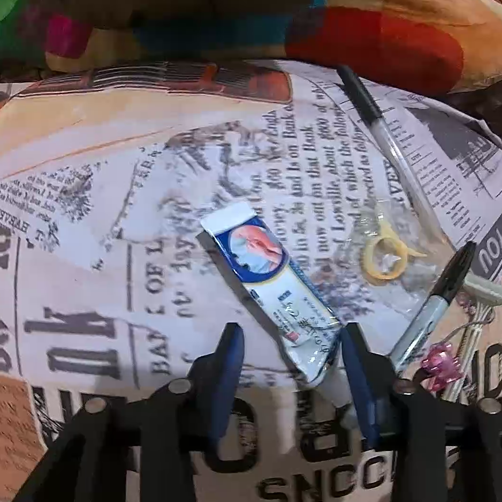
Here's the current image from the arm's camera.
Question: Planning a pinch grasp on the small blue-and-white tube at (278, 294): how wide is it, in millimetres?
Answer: Looks like 25 millimetres.

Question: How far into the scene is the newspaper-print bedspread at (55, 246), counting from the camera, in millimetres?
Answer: 113 millimetres or so.

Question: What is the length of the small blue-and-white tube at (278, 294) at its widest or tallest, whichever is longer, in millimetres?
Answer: It's 85 millimetres long.

